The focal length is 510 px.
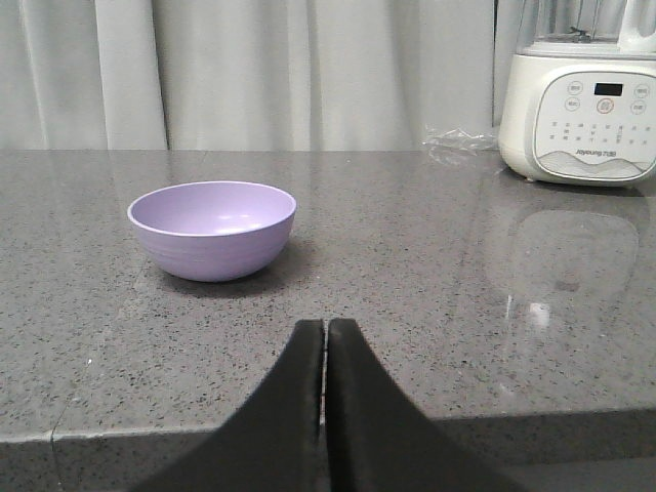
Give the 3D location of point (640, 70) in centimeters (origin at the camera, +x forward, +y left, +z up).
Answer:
(60.3, -36.7, 18.8)

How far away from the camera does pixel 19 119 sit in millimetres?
826

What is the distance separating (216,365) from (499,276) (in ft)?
0.831

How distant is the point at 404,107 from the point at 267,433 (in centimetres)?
85.0

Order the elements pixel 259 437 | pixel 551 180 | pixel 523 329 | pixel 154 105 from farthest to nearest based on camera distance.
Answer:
pixel 154 105, pixel 551 180, pixel 523 329, pixel 259 437

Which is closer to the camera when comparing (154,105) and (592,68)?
(592,68)

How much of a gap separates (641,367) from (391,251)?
0.723 ft

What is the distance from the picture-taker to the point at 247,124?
85.8 centimetres

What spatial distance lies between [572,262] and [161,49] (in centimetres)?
66.9

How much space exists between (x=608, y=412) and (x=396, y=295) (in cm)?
16.2

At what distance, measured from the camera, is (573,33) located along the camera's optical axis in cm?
71.9

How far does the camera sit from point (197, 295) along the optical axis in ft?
1.304

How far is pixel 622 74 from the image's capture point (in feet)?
1.988

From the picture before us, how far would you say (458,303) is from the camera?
15.61 inches

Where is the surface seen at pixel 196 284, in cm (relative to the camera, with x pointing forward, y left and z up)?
(41.3, 10.5, -4.4)

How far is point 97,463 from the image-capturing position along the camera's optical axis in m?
0.269

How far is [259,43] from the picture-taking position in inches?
32.18

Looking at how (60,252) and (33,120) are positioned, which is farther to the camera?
(33,120)

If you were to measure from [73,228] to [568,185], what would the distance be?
0.612m

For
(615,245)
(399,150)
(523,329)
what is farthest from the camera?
(399,150)

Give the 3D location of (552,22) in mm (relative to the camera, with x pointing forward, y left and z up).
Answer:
(753, -331, 306)

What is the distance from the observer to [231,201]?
47.9cm

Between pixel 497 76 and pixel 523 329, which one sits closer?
pixel 523 329
